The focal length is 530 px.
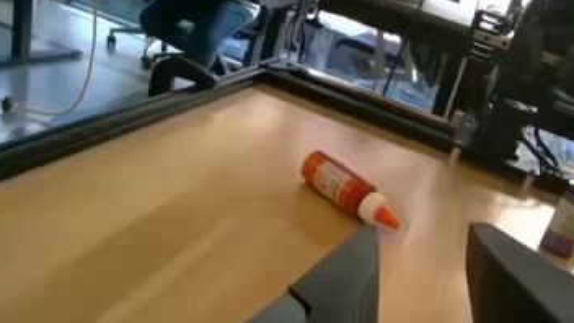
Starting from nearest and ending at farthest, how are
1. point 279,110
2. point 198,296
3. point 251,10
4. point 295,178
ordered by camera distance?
point 198,296
point 295,178
point 279,110
point 251,10

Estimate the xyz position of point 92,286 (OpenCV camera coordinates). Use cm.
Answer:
(-11.3, 7.3, 32.9)

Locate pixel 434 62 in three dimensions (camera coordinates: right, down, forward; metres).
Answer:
(0.316, -0.211, 1.096)

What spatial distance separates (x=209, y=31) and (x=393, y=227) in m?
2.055

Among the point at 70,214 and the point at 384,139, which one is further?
the point at 384,139

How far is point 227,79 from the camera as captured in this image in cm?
70.5

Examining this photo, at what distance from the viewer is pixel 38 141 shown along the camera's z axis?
449 millimetres

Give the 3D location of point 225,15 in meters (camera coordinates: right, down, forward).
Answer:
(-0.260, -0.639, 2.360)

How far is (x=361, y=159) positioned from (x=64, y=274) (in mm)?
372

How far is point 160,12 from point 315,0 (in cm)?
152.1

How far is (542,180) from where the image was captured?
68.3cm

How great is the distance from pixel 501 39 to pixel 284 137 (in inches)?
10.82

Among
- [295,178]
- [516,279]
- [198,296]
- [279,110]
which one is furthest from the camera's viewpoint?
[279,110]

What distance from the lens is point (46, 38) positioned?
120.93 inches

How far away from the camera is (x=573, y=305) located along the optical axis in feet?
0.209

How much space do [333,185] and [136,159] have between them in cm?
17.8

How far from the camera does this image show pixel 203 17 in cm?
238.7

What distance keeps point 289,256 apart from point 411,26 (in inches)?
27.41

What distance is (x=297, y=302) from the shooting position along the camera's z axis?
0.071 metres

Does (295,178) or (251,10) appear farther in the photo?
(251,10)

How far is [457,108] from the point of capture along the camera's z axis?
974 mm

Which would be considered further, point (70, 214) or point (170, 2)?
point (170, 2)

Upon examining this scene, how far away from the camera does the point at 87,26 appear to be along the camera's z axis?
345.4 cm
